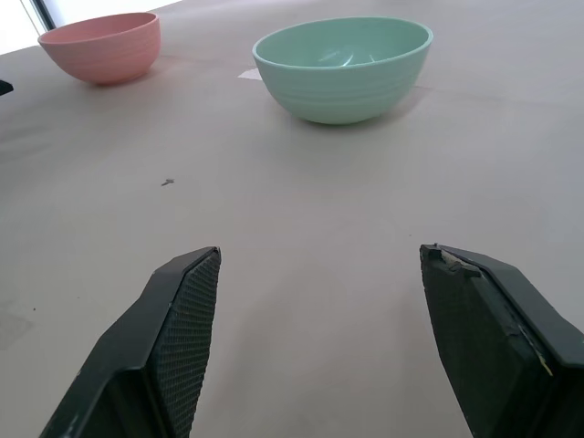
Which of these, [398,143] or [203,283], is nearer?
[203,283]

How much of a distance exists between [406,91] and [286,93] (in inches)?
3.16

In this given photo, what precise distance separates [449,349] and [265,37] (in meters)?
0.264

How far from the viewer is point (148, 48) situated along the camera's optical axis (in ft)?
1.262

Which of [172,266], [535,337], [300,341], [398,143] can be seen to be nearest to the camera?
[535,337]

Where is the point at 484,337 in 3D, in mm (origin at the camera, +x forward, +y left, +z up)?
(67, -37, -22)

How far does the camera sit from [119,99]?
1.239 feet

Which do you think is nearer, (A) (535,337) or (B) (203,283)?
(A) (535,337)

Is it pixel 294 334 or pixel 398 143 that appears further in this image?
pixel 398 143

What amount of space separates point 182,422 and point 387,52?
295 millimetres

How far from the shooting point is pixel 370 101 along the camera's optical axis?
23.0cm

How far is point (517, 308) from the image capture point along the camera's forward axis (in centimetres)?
6.4

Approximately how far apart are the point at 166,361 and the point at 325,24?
306 mm

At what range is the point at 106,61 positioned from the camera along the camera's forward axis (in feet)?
1.203

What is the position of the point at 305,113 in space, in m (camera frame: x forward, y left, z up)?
(0.248, -0.012, 0.072)

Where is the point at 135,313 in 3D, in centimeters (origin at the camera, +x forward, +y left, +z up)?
(6.6, 2.8, -1.8)

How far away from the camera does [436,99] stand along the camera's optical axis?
0.280 meters

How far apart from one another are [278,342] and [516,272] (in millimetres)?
72

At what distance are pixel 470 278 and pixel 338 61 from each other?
0.275 meters

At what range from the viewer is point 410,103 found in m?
0.281

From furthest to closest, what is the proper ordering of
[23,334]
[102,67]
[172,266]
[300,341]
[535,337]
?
[102,67]
[23,334]
[300,341]
[172,266]
[535,337]

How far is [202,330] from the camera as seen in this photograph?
0.085 metres

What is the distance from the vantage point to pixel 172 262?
86mm
